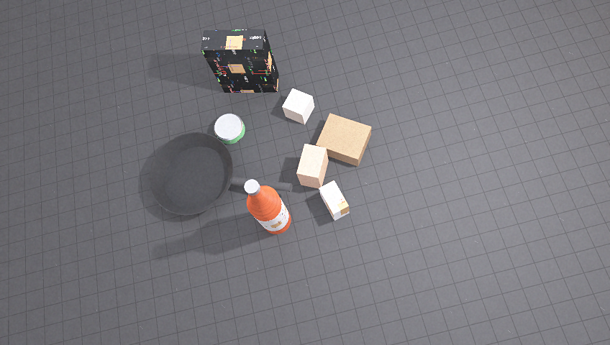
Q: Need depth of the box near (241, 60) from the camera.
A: approximately 117 cm
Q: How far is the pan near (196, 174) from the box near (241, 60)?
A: approximately 34 cm
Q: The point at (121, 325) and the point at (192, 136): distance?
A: approximately 53 cm
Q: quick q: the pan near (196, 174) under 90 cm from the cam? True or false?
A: false
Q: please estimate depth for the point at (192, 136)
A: approximately 126 cm
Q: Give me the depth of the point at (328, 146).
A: approximately 118 cm
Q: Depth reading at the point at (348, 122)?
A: approximately 120 cm
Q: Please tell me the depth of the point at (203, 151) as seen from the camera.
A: approximately 128 cm
